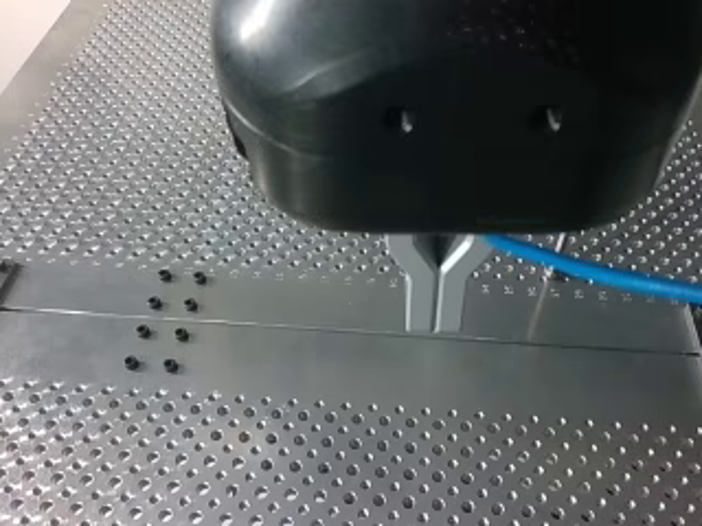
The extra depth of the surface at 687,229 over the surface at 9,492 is 153 mm.
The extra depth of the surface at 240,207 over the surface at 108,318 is 88 mm.
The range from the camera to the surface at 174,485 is 461 mm.
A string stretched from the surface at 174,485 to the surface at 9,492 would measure 110 mm.
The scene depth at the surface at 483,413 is 490 mm.
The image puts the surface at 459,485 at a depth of 453 mm.
